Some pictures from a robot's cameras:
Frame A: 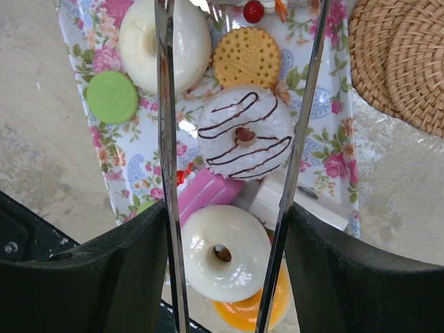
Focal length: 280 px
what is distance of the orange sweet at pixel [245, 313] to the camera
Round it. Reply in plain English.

The range from the camera to the orange sweet at pixel [245, 313] is 21 cm.

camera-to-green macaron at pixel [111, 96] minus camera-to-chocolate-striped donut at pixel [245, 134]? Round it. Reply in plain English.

The depth of the green macaron at pixel [111, 96] minus the depth of the chocolate-striped donut at pixel [245, 134] comes out to 4 cm.

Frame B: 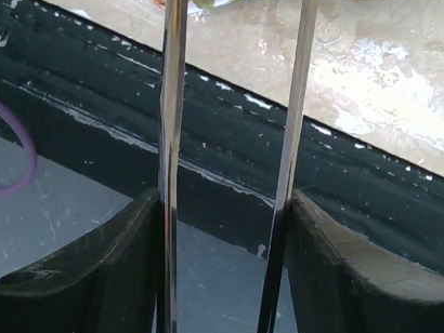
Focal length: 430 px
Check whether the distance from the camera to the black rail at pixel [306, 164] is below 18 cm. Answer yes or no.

no

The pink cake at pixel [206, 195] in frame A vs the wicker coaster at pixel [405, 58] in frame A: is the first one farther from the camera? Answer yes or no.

yes

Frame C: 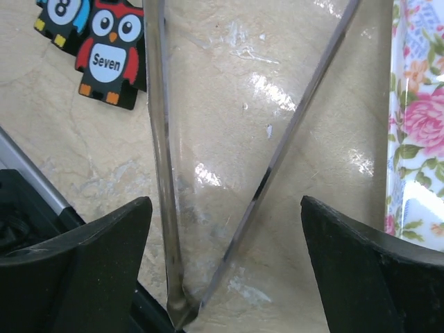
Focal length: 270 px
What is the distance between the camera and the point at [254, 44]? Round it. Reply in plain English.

Relative to the camera, the point at [254, 44] sits at a depth of 17 cm.

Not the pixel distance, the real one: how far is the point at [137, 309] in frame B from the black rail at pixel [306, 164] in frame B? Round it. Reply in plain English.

The black rail at pixel [306, 164] in frame B lies at a distance from the point at [137, 309] in frame B of about 19 cm.

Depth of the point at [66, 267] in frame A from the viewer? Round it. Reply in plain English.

The camera sees the point at [66, 267] in frame A at a depth of 5 cm.

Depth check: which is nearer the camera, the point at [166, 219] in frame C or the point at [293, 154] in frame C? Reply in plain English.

Of the point at [166, 219] in frame C and the point at [293, 154] in frame C, the one in front from the camera's view is the point at [293, 154] in frame C.

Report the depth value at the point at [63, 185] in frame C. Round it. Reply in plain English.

The point at [63, 185] in frame C sits 22 cm from the camera.

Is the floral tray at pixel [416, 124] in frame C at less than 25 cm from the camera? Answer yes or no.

yes

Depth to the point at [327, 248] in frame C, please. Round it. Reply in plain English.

The point at [327, 248] in frame C is at a depth of 11 cm.

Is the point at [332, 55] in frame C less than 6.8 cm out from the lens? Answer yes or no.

no

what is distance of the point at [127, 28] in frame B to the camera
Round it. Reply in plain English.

Looking through the camera, the point at [127, 28] in frame B is about 26 cm away.

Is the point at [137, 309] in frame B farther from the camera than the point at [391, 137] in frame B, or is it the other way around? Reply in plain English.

Comparing the point at [391, 137] in frame B and the point at [137, 309] in frame B, the more distant object is the point at [391, 137] in frame B.

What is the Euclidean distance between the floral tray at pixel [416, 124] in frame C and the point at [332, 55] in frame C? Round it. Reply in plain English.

The distance separating the floral tray at pixel [416, 124] in frame C and the point at [332, 55] in frame C is roughly 6 cm.

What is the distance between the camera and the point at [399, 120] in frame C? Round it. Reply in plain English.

The point at [399, 120] in frame C is at a depth of 14 cm.

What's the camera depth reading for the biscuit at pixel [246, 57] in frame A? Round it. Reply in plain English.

The biscuit at pixel [246, 57] in frame A is at a depth of 20 cm.

